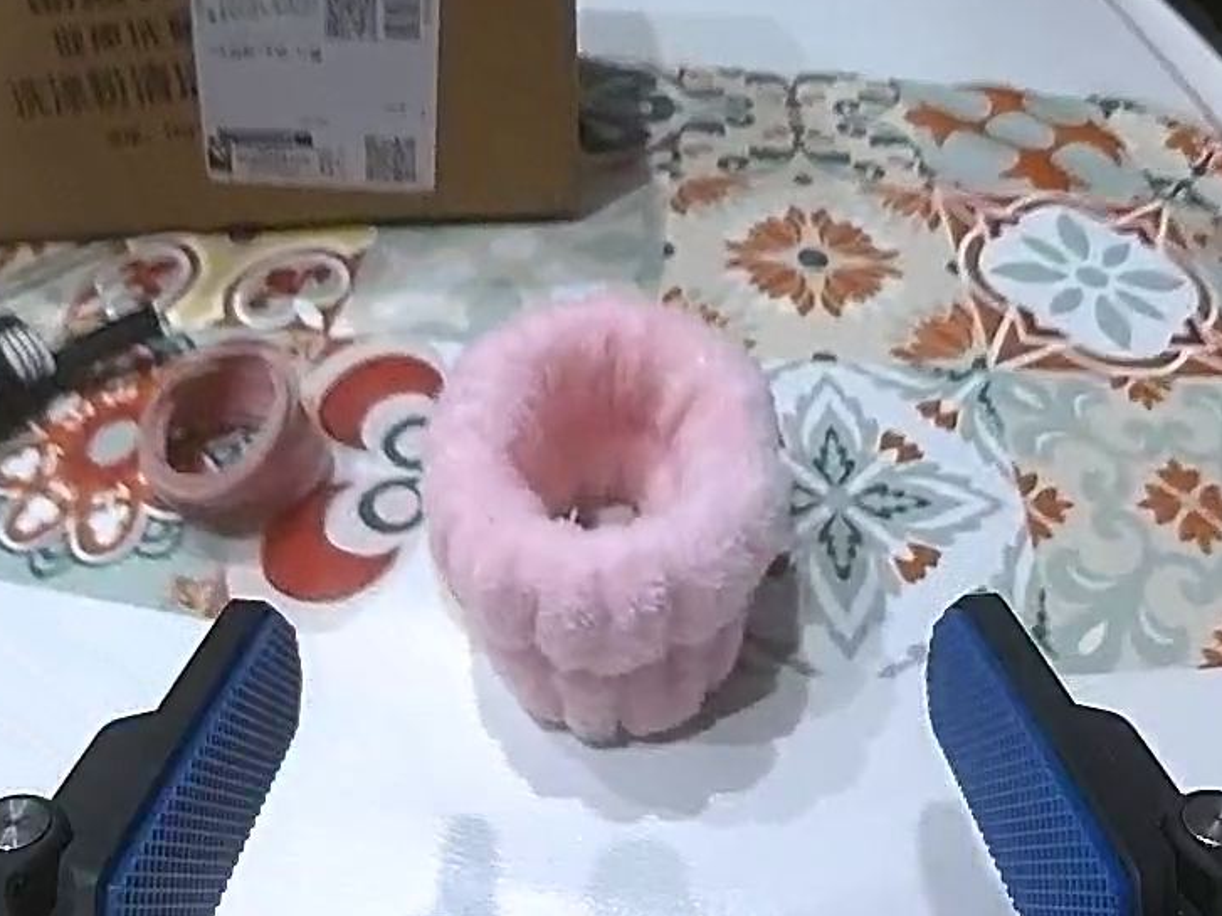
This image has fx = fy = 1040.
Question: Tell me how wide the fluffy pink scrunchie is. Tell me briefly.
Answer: Somewhere near 60 mm.

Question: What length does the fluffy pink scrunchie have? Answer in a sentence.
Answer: It's about 84 mm long.

